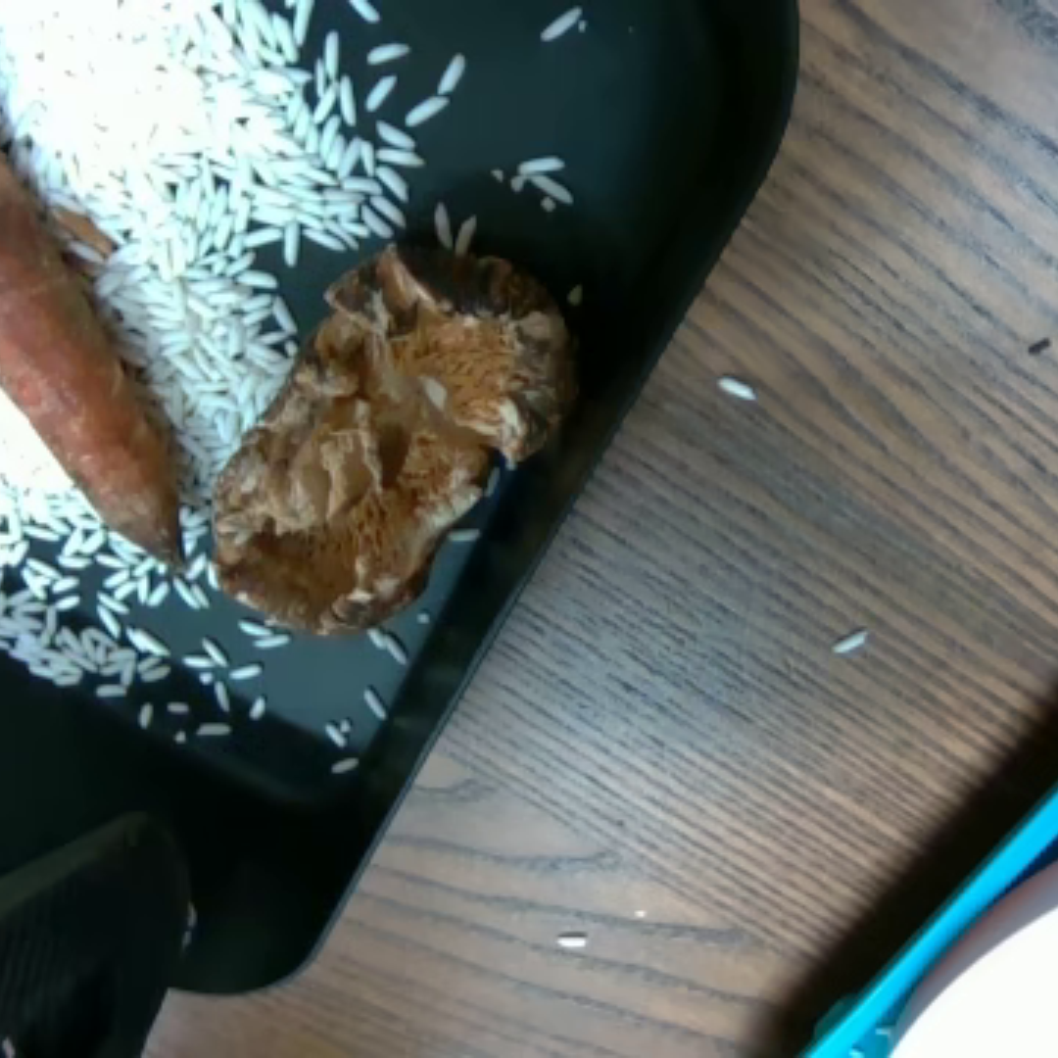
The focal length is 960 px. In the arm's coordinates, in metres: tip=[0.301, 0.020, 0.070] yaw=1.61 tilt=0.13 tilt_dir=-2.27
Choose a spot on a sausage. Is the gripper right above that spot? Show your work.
Sausage: at (10, 265)
Going straight down, the gripper lands at: (681, 563)
Gap right in the image ≈ -0.102 m
Gap up in the image ≈ 0.051 m
Image right, in the arm's axes = (cos(yaw), sin(yaw)) = (cos(1.61), sin(1.61)) = (-0.039, 0.999)
Image up, in the arm's axes = (-sin(yaw), cos(yaw)) = (-0.999, -0.039)
Move = gap right · image right + gap up · image up = -0.102 · (-0.039, 0.999) + 0.051 · (-0.999, -0.039) = (-0.047, -0.104) m
Target = tip + move = (0.301, 0.020) + (-0.047, -0.104) = (0.254, -0.084) m
Distance to move = √((-0.047)² + (-0.104)²) = 0.114 m
Lined up (within 0.02 m)? 0.114 ≥ 0.02, so no
